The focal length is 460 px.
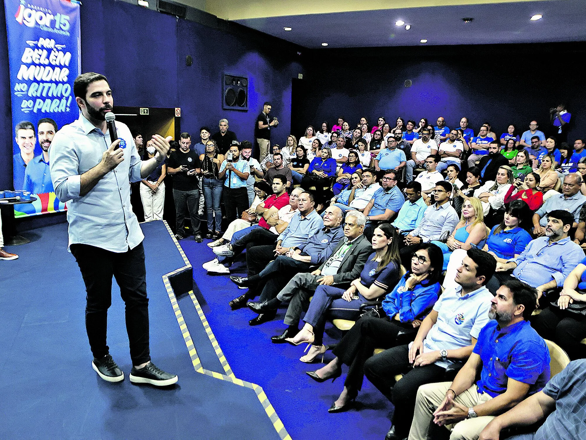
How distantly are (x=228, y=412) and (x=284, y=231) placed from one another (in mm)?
2809

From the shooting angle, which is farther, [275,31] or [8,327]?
[275,31]

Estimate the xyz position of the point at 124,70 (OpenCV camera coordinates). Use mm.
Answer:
(-2491, -2197, 6728)

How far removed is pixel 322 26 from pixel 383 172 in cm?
428

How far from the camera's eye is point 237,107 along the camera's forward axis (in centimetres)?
925

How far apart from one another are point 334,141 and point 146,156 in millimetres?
4066

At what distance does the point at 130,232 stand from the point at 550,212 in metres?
2.97

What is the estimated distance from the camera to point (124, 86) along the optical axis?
6.75m

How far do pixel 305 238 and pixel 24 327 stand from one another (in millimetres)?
2572

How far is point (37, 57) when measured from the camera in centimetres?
547

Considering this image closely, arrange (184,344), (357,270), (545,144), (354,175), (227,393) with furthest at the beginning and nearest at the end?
(545,144)
(354,175)
(357,270)
(184,344)
(227,393)

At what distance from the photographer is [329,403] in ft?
9.82

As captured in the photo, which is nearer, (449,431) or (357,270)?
(449,431)

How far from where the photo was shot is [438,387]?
235 centimetres

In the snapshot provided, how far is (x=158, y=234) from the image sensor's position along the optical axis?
581 cm

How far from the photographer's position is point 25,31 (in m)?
5.28

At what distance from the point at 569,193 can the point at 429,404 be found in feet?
10.5

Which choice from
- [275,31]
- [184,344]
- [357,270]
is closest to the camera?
[184,344]

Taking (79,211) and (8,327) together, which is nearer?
(79,211)

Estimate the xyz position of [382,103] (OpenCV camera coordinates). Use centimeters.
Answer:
(235, -307, 1219)

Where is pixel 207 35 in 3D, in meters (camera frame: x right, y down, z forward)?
(-1.54, -3.33, 8.29)

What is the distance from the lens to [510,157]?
27.9 feet

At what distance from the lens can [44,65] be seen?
18.3 ft
